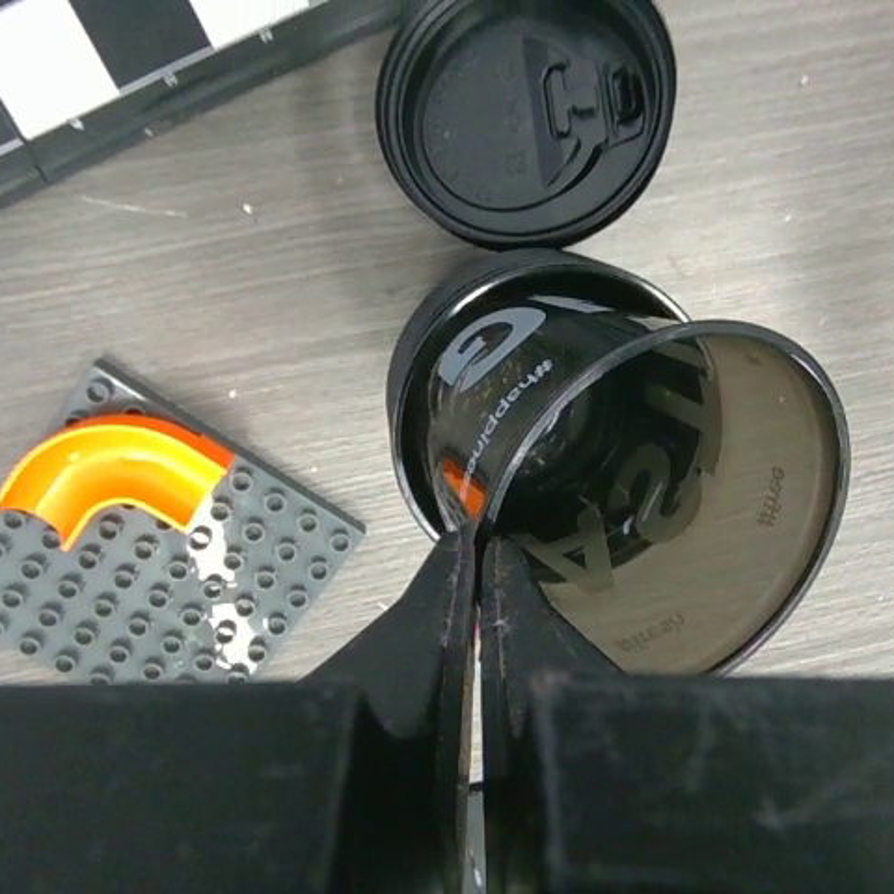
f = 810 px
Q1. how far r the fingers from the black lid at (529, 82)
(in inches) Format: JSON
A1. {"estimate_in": 6.7}

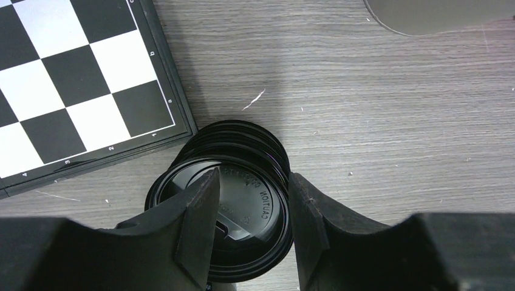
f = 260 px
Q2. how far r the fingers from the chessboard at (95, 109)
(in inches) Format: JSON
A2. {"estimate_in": 5.2}

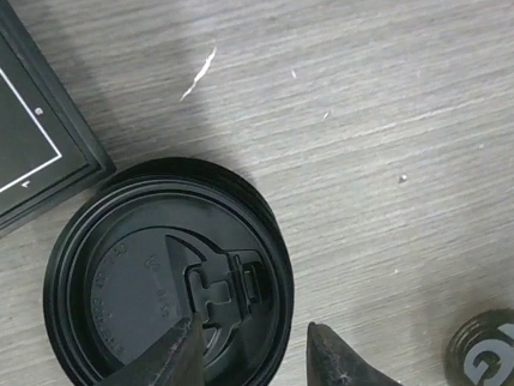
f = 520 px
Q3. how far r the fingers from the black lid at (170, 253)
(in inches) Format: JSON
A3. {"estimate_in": 2.3}

